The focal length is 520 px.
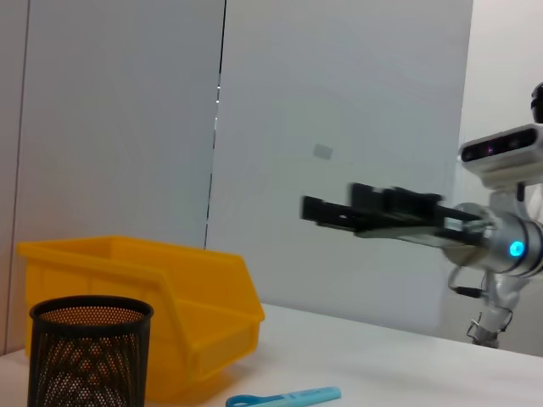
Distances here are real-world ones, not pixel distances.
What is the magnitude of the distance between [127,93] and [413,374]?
0.499 meters

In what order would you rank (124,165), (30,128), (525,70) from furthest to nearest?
1. (525,70)
2. (124,165)
3. (30,128)

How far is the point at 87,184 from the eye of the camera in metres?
0.637

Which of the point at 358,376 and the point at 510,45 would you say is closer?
the point at 358,376

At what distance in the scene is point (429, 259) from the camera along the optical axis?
794 millimetres

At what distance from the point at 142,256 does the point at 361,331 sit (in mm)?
343

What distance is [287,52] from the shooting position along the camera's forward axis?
2.826ft

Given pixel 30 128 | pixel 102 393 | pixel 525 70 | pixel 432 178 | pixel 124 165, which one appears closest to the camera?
pixel 102 393

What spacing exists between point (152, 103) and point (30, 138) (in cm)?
21.7

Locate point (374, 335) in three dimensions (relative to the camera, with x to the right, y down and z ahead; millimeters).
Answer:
(156, 186, 742)

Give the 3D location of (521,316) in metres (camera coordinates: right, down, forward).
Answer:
(1.097, 0.477, 2.240)

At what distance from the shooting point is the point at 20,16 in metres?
0.526

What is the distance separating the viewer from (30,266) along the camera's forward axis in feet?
1.696

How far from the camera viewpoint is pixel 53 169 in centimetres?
58.5

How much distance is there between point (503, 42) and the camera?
219.9 centimetres

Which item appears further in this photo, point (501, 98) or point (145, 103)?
point (501, 98)

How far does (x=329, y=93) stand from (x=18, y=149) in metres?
0.484

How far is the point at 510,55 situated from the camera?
219.1 cm

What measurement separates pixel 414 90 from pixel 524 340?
6.084 ft

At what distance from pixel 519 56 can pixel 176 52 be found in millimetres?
1885

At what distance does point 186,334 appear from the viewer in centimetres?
43.5

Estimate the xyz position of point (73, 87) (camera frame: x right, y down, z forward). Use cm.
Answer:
(-22.1, -13.6, 59.9)

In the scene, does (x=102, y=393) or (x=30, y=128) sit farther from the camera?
(x=30, y=128)
